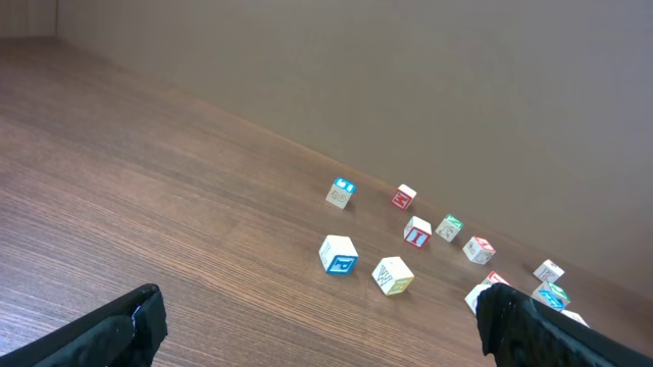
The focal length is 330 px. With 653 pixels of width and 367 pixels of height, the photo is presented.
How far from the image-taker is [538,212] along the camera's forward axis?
635 millimetres

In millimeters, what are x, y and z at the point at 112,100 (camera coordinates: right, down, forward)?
(-318, -124, 486)

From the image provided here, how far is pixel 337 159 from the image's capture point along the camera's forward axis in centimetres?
63.3

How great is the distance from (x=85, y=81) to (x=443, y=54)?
558 mm

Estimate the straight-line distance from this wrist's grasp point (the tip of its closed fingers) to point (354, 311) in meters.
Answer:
0.261

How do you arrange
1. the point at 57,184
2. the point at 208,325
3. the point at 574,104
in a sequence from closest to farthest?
1. the point at 208,325
2. the point at 57,184
3. the point at 574,104

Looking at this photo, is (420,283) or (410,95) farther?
(410,95)

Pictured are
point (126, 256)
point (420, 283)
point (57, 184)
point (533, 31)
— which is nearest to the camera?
point (126, 256)

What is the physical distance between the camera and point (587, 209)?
620mm

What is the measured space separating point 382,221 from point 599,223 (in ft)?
1.496

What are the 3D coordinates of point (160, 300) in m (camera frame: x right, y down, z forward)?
(-0.048, 0.033, 0.095)

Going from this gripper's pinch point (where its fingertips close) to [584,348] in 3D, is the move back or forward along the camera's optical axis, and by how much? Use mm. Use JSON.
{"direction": "back", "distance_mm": 34}

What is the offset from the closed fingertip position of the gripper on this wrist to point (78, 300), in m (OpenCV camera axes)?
(-0.180, 0.050, 0.142)

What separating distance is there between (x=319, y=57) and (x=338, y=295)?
0.387m

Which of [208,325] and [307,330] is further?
[307,330]

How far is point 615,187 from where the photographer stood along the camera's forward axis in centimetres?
59.3

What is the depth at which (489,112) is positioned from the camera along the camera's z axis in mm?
559

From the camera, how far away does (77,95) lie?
460 millimetres

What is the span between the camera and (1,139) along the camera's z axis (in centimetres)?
33.6

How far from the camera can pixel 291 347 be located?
275 millimetres

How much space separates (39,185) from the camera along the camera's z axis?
0.307 meters

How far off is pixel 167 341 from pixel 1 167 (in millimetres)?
239

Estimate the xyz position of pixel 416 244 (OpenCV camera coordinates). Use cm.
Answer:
(13.1, 8.8, 48.8)

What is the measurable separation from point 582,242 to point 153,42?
35.14 inches

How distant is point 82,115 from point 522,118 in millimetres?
662

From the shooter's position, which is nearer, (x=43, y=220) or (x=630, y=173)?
(x=43, y=220)

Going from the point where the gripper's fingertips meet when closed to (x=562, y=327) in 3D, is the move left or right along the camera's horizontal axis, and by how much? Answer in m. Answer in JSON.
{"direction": "right", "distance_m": 0.049}
